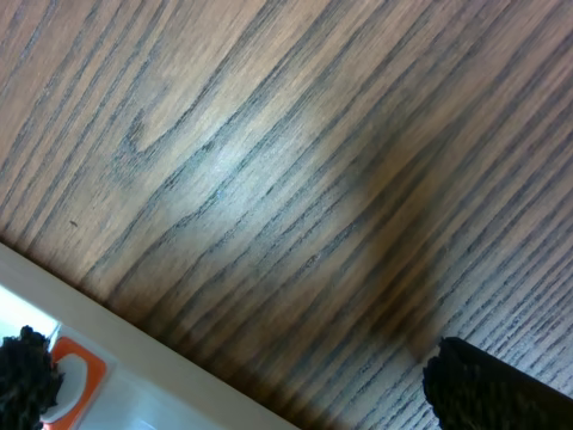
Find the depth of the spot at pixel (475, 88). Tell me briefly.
It's 4.0 in away.
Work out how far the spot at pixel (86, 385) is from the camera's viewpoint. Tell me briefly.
3.7 in from the camera.
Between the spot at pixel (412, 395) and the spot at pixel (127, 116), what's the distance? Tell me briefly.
4.5 in or so.
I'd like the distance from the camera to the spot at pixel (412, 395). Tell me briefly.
Estimated at 4.4 in.
